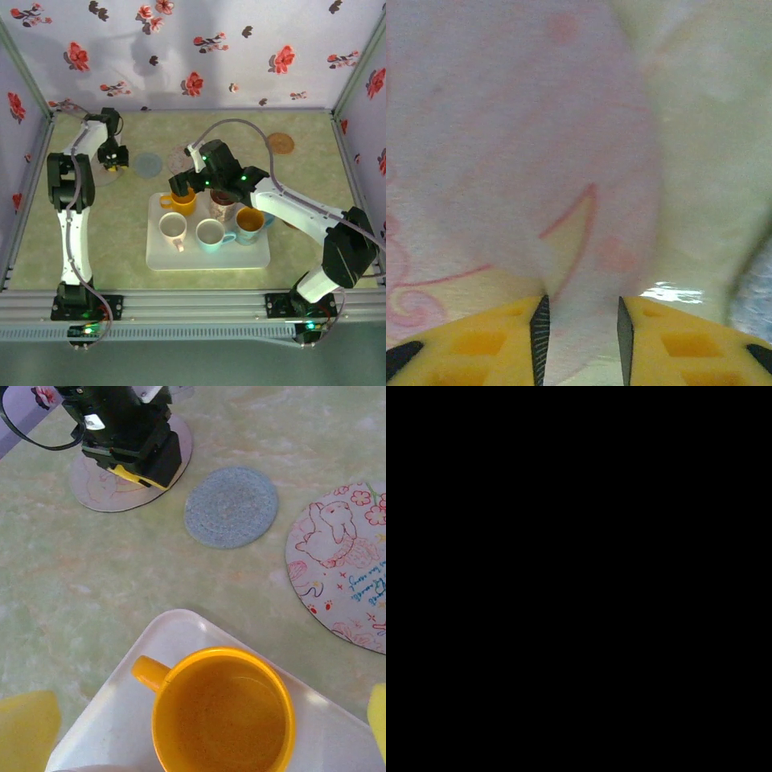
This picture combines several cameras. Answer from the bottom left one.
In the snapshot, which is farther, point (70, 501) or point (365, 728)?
point (70, 501)

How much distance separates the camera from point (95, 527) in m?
0.393

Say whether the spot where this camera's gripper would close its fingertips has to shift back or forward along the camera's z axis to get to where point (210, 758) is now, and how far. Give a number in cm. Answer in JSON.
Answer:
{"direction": "forward", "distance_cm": 14.4}

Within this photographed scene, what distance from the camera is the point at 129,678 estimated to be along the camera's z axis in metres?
0.295

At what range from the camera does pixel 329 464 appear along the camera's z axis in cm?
34.1

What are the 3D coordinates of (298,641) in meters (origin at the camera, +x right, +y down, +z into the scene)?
(0.094, 0.055, 0.273)

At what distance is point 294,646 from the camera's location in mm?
272

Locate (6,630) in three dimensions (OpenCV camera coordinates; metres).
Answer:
(-0.212, 0.058, 0.363)

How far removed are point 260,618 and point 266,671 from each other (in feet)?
0.387

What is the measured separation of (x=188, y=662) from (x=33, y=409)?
597mm

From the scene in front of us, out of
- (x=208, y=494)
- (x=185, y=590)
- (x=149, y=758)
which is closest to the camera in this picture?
(x=149, y=758)

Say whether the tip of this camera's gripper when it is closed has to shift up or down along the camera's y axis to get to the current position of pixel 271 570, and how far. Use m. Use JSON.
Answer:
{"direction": "up", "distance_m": 0.045}

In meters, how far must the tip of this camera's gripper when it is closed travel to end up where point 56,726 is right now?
0.048

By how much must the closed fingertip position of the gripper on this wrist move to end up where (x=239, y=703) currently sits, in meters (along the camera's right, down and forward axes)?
(0.032, 0.066, 0.163)

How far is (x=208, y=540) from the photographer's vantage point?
339mm

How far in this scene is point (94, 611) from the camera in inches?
13.46

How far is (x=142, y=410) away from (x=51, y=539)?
202 mm

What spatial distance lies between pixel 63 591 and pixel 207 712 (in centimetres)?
21.6

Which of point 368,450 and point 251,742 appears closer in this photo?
point 251,742

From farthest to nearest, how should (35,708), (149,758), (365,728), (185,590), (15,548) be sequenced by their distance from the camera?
1. (15,548)
2. (185,590)
3. (149,758)
4. (365,728)
5. (35,708)

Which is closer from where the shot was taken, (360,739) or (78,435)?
(360,739)

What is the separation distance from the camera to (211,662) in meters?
0.207

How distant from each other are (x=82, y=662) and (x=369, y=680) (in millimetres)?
265

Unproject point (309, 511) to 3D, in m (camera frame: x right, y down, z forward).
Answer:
(0.123, -0.070, 0.322)

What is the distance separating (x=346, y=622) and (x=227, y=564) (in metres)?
0.125

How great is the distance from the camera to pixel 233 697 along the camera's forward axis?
0.259m

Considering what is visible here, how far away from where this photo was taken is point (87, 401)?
266mm
